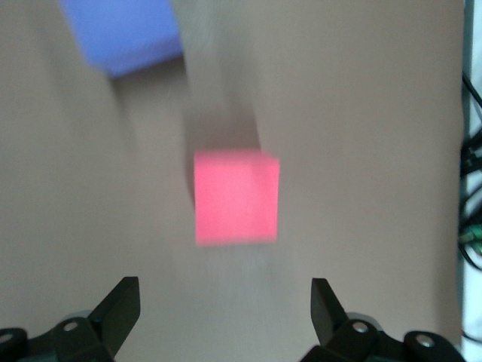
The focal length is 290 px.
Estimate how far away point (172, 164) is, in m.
0.261
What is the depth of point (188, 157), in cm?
26.1
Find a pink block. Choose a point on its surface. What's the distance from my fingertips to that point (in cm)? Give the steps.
Where the fingertips would meet: at (225, 294), depth ≈ 16.4 cm
Pink block: at (236, 181), depth ≈ 20.7 cm
Forward = object depth - fingertip depth = 20.7 - 16.4 = 4.3 cm
Right of the fingertips ≈ 0.6 cm
Down from the fingertips ≈ -6.4 cm
Straight-line distance = √(forward² + right² + down²) = √(4.3² + 0.6² + (-6.4)²) = 7.7 cm
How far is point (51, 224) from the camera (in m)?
0.258
